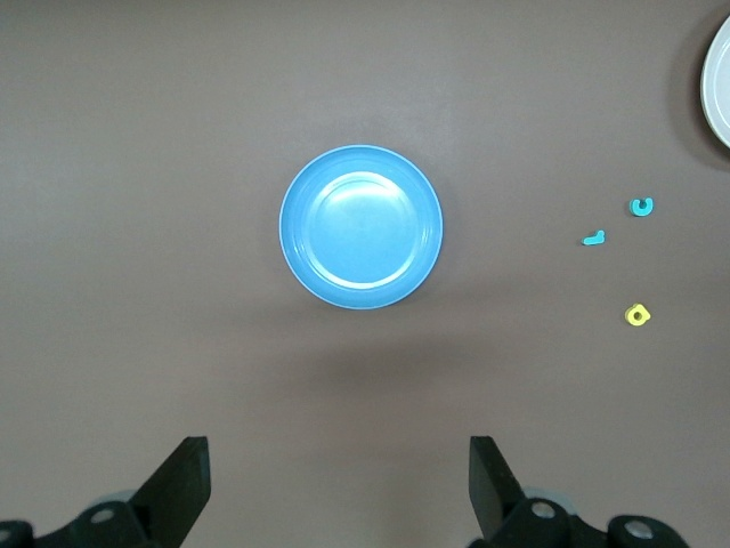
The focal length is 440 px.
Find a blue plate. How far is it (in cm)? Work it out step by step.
Location: (361, 223)
Edges: (361, 145), (361, 308)
Span in pixels = 308 - 145 = 163 px
Real span ≈ 19.8 cm
Depth = focal length × real span / span in pixels = 440 × 19.8 / 163 = 53.4 cm
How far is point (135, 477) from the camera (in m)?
0.63
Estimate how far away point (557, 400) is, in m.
0.58
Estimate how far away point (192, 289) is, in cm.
57.9
